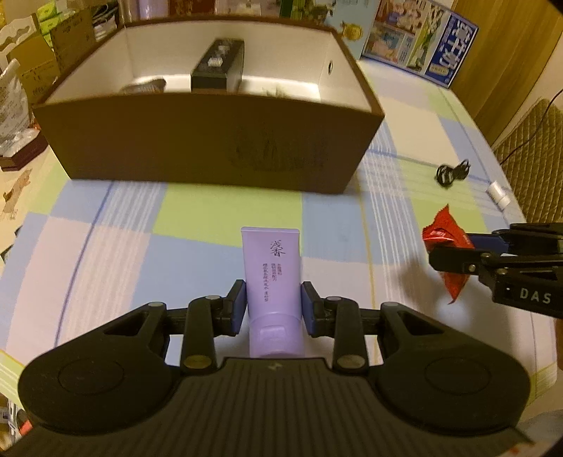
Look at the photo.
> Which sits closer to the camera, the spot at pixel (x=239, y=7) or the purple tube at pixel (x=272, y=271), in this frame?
The purple tube at pixel (x=272, y=271) is closest.
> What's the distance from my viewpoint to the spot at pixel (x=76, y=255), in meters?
I'd estimate 0.211 m.
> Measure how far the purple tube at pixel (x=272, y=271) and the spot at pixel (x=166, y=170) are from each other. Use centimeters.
~17.5 cm
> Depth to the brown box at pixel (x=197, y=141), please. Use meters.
Its depth is about 0.221 m.
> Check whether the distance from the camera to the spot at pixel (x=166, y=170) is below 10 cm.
no
